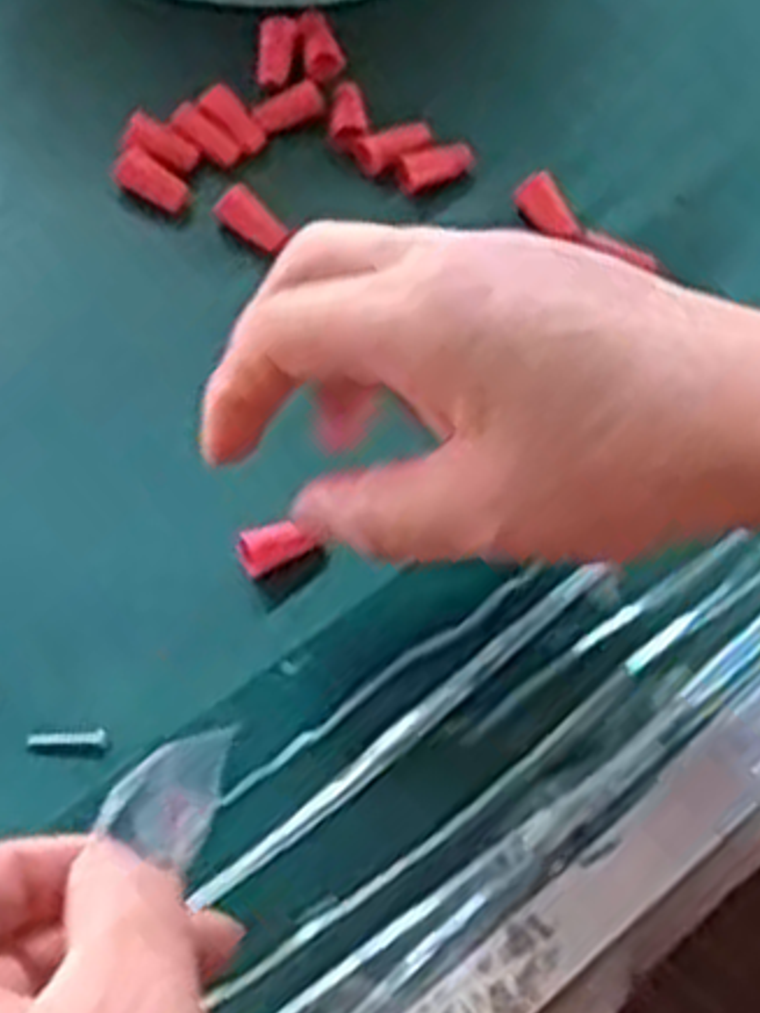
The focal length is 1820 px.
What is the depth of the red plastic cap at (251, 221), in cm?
54.4
